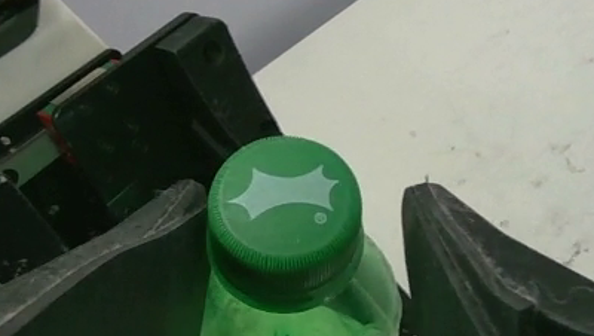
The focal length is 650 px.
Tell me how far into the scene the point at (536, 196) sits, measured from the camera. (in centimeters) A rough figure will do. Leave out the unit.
54
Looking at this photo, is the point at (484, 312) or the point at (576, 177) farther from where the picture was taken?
point at (576, 177)
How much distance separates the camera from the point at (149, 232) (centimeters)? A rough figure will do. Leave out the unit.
11
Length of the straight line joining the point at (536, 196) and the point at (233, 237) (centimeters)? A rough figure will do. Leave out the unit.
47
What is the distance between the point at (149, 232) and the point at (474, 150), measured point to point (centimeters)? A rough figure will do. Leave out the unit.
52
